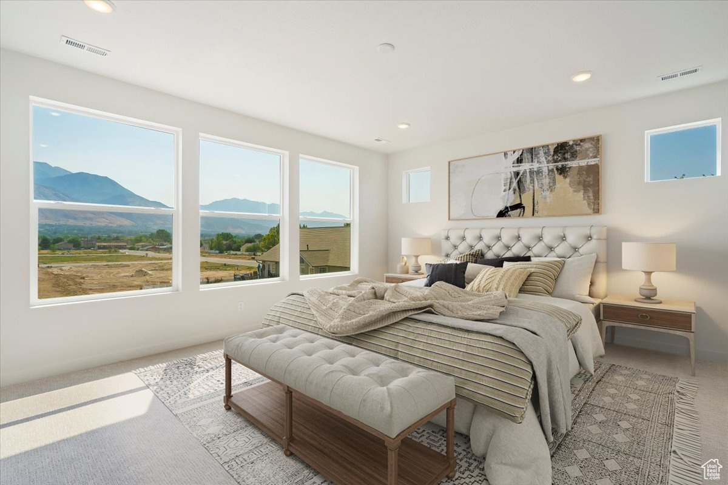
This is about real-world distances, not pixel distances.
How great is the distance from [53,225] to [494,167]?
188 inches

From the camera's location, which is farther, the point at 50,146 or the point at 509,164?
the point at 509,164

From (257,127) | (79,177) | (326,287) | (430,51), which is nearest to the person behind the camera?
(430,51)

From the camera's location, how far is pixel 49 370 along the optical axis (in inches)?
113

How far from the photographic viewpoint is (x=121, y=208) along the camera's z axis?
333 centimetres

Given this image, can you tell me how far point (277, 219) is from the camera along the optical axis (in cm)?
456

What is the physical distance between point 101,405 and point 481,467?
8.21 ft

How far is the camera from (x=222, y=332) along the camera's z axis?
3.93m

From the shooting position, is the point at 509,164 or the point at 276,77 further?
the point at 509,164

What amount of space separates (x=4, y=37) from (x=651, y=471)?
4.91 metres

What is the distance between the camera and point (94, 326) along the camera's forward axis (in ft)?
10.1

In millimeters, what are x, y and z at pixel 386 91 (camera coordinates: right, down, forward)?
(217, -1481, 3369)

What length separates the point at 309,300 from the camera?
2.78 meters

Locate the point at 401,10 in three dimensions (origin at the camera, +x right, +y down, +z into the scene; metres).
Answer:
(0.24, -1.48, 2.18)

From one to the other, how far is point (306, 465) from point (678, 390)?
2765mm

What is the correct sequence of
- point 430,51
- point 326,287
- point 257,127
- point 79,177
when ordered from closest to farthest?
point 430,51 < point 79,177 < point 257,127 < point 326,287

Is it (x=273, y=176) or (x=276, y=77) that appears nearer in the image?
(x=276, y=77)

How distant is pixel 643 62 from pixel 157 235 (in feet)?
15.5

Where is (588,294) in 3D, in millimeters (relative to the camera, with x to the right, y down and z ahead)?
(2353, 549, 3592)

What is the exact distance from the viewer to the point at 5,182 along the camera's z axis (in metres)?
2.69

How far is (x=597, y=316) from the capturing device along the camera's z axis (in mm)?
3344

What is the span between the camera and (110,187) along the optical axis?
10.8 ft

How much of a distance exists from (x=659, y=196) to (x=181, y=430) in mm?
4604
